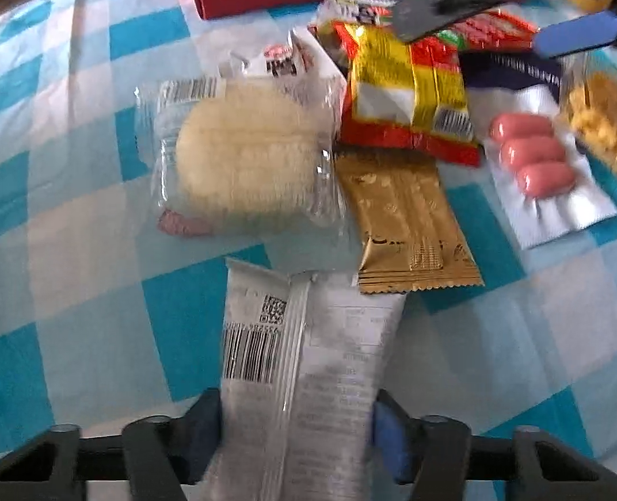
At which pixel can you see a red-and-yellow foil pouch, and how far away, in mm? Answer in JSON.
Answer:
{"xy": [407, 98], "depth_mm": 194}

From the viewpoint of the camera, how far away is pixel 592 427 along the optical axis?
0.150 meters

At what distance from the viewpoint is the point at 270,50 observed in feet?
0.711

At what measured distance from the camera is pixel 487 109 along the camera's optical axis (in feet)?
0.703

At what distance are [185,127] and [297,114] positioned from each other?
0.044 meters

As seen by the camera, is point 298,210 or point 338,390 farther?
point 298,210

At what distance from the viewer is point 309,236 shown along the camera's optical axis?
0.180m

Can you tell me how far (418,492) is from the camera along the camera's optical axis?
0.066 metres

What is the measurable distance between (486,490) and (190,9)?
1.123 feet

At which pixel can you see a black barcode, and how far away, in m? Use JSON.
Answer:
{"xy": [250, 354], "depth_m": 0.137}

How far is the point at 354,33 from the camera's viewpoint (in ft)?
0.687

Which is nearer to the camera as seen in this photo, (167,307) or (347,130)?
(167,307)

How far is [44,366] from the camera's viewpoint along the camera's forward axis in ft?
0.513

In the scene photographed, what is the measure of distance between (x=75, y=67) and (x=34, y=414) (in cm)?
22.3

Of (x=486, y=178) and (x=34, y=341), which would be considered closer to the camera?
(x=34, y=341)

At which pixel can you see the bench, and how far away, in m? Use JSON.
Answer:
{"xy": [82, 271], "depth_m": 0.176}

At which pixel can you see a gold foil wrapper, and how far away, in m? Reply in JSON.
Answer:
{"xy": [407, 227], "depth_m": 0.164}

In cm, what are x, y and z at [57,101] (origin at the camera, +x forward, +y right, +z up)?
(22.8, -15.6, 9.9)

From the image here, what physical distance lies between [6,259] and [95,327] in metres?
0.071

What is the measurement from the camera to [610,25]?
0.149 metres

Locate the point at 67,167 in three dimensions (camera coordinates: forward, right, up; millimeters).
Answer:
(202, -128, 48)
